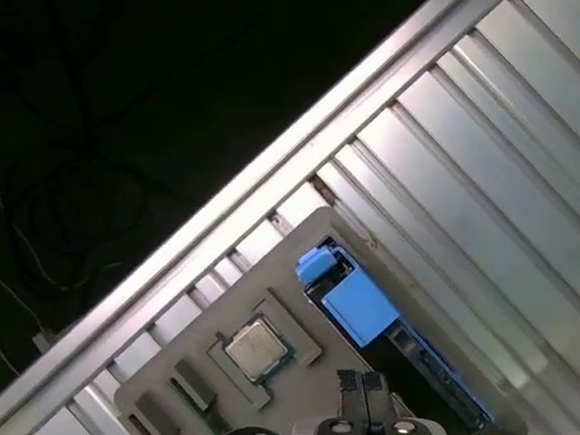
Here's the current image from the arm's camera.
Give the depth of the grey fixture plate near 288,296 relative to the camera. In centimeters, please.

35.7 cm

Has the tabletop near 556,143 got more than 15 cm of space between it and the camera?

Yes

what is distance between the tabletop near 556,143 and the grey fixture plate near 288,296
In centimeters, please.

22.3 cm

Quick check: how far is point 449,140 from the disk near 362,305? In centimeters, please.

19.9 cm

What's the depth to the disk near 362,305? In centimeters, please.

20.4 cm

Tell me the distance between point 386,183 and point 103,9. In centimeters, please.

111.0 cm

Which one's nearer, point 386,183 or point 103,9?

Point 386,183

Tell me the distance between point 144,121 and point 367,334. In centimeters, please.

111.8 cm

